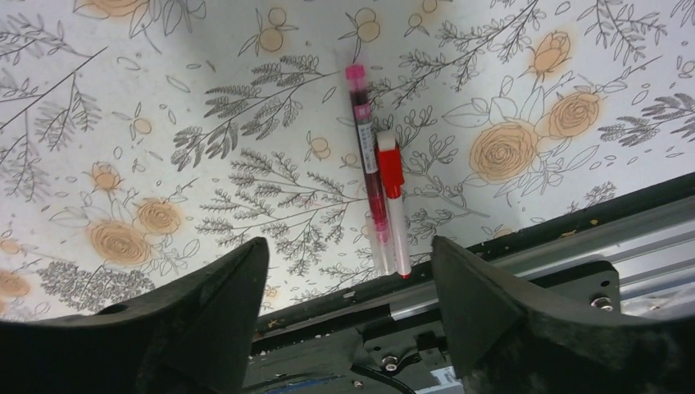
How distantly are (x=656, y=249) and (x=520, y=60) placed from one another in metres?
0.187

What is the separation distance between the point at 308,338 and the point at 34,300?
22.0 centimetres

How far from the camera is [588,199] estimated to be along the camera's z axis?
0.228m

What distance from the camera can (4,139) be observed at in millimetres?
201

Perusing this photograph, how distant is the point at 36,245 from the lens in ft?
0.805

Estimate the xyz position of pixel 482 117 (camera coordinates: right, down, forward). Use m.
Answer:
(0.073, -0.046, 0.196)

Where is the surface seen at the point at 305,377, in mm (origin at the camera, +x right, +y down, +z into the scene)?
(-44, 169, 338)

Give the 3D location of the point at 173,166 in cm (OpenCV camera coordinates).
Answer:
(-10.6, -2.1, 21.1)

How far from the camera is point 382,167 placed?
0.199 meters

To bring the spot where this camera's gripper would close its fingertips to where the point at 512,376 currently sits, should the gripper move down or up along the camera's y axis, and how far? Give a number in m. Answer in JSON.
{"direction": "down", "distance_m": 0.019}

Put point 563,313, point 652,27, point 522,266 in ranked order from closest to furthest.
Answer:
point 563,313 → point 652,27 → point 522,266

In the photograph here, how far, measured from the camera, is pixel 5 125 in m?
0.196

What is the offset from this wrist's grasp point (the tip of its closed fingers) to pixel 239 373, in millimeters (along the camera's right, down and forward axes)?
(-35, 38, -34)

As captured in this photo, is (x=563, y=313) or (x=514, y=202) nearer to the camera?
(x=563, y=313)

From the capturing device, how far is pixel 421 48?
0.175 m

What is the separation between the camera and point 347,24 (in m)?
0.169

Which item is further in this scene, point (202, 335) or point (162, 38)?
point (162, 38)

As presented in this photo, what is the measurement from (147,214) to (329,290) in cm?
13.8

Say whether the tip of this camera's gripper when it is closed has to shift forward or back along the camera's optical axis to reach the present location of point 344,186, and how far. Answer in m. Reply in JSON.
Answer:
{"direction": "forward", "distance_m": 0.071}

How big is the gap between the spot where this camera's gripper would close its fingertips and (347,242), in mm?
97

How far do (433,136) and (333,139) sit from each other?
0.189ft

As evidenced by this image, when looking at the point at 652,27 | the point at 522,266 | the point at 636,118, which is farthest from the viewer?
the point at 522,266

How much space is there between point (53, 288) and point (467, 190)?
31.5 cm

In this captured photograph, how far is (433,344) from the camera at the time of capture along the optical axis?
29.7cm

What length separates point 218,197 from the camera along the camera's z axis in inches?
8.83

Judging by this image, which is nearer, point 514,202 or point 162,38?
point 162,38
